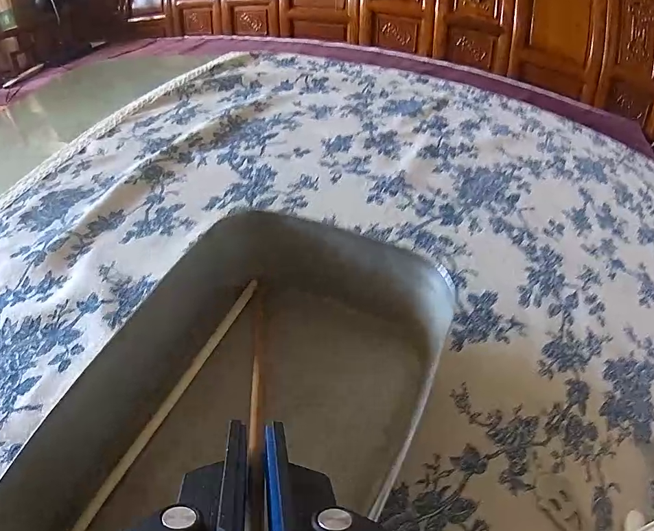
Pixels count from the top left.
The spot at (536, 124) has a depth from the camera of 19.3 inches.
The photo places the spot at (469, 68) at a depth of 41.4 inches.
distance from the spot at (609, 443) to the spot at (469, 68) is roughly 43.7 inches
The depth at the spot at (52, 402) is 7.3 inches.
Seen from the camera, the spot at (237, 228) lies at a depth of 8.6 inches.
